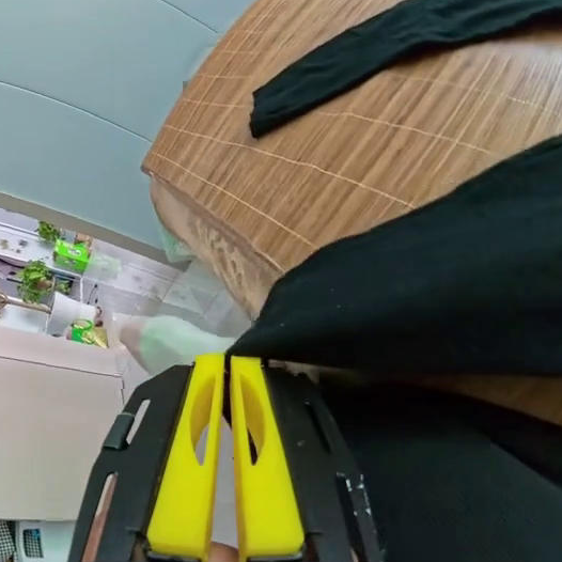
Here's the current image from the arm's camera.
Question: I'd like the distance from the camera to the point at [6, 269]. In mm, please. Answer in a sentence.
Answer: The camera sees the point at [6, 269] at a depth of 2626 mm.

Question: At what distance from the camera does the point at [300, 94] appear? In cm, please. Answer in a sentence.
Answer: From the viewpoint of this photo, the point at [300, 94] is 46.9 cm away.

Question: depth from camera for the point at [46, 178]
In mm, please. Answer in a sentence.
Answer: Measured from the camera, the point at [46, 178] is 1184 mm away.

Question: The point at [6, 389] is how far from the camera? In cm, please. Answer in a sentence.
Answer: Relative to the camera, the point at [6, 389] sits at a depth of 130.7 cm.

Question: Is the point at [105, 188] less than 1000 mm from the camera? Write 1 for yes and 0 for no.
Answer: 0

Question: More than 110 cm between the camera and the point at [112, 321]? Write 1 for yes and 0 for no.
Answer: 1

